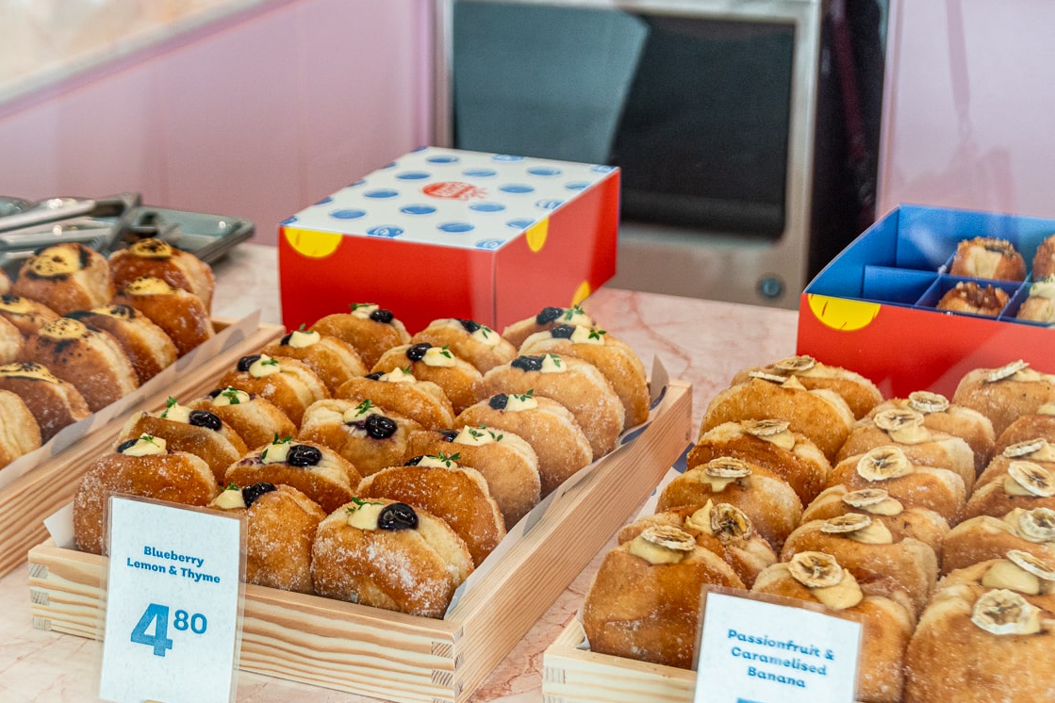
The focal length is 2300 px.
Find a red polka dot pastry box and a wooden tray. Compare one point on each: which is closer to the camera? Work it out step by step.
Red polka dot pastry box: pixel (454, 238), depth ~ 163.3 cm
Wooden tray: pixel (413, 637), depth ~ 128.1 cm
Comparison: 128.1 < 163.3
Closer: wooden tray
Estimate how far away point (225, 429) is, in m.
1.431
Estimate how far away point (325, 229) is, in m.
1.669
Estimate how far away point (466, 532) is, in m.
1.330
